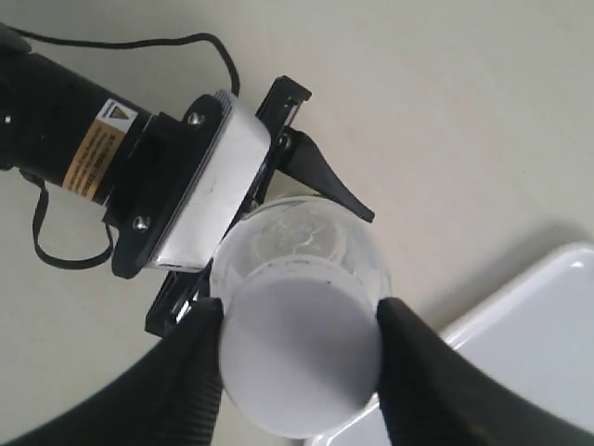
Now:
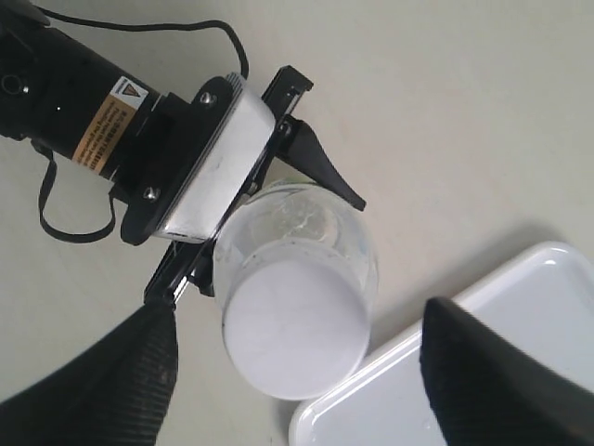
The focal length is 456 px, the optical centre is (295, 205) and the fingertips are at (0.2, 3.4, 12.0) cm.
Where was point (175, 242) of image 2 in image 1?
[173, 271]
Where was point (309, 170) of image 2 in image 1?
[312, 182]
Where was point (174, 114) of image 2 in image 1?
[165, 135]
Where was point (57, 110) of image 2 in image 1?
[41, 138]
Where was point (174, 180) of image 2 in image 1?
[166, 207]
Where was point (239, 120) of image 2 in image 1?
[231, 140]
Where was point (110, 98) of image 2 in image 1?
[97, 122]
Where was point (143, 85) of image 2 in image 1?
[132, 105]
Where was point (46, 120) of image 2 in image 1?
[32, 149]
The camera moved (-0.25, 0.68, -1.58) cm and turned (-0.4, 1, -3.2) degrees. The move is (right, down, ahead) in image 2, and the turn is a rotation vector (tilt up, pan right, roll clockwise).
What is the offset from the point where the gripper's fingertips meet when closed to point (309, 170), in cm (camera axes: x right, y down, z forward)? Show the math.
In image 1: (312, 182)
Lens distortion: small
Corrected for the turn = (312, 182) rotated by (0.4, -1, 3.2) degrees = (305, 180)
Disparity in y = 180 - 170 = 10 px
Pixels from centre = 180 - 205 = -25 px
Depth = (focal length * move down - pixels from centre * move ahead) / disparity = (456 * 0.68 - (-25) * (-1.58)) / 10 = (310.08 - 39.5) / 10 = 270.58 / 10 = 27.1 cm
Right of the camera = (x - centre x) * depth / focal length = (309 - 295) * 27.1 / 456 = 0.8 cm
Down from the camera = (y - centre y) * depth / focal length = (170 - 205) * 27.1 / 456 = -2.1 cm
Offset = (right, down, depth) - fingertips = (0.8, -2.1, 27.1) - (0.2, 3.4, 12.0) = (0.6, -5.5, 15.1) cm
Is that point where the fingertips would close? no
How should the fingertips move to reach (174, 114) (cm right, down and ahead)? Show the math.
In image 1: (165, 135)
Lens distortion: small
Corrected for the turn = (165, 135) rotated by (0.4, -1, 3.2) degrees = (160, 124)
Disparity in x = 160 - 174 = -14 px
Pixels from centre = 160 - 295 = -135 px
Depth = (focal length * move right - pixels from centre * move ahead) / disparity = (456 * (-0.25) - (-135) * (-1.58)) / (-14) = (-114 - 213.3) / (-14) = -327.3 / (-14) = 23.4 cm
Right of the camera = (x - centre x) * depth / focal length = (174 - 295) * 23.4 / 456 = -6.2 cm
Down from the camera = (y - centre y) * depth / focal length = (114 - 205) * 23.4 / 456 = -4.7 cm
Offset = (right, down, depth) - fingertips = (-6.2, -4.7, 23.4) - (0.2, 3.4, 12.0) = (-6.4, -8.1, 11.4) cm
Is that point where the fingertips would close? no
